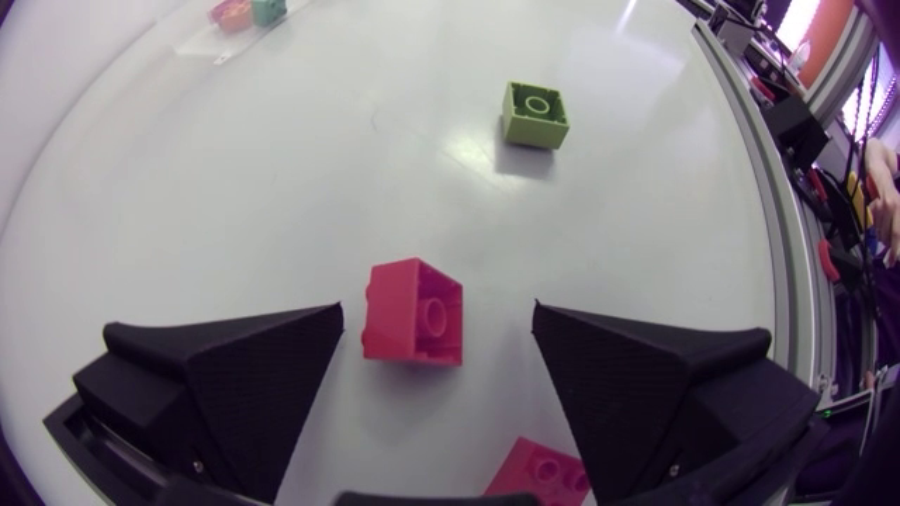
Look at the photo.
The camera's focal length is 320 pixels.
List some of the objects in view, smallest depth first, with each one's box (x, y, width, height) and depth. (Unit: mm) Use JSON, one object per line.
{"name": "pink toy block", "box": [485, 437, 106, 69], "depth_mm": 78}
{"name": "pink toy block", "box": [361, 259, 102, 106], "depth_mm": 90}
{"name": "green toy block", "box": [503, 82, 67, 67], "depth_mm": 156}

